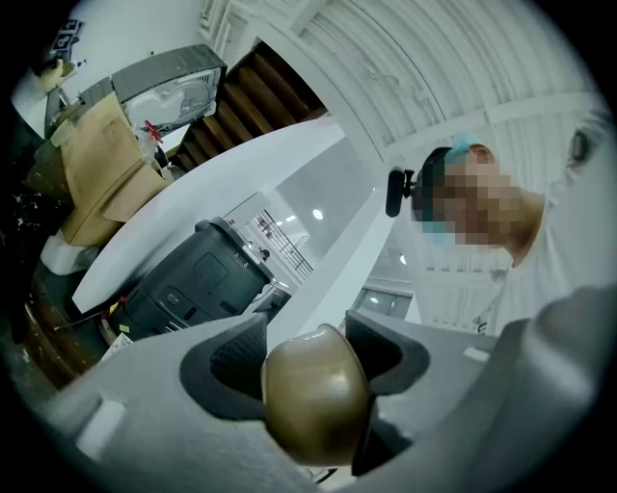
The range from the camera to the spot at (437,288) is 1.83 metres.
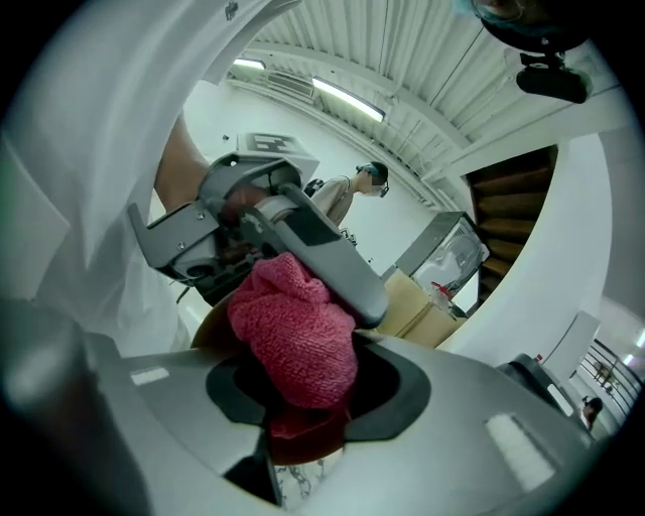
The range from the camera to the spot at (377,124) is 2.16 metres.
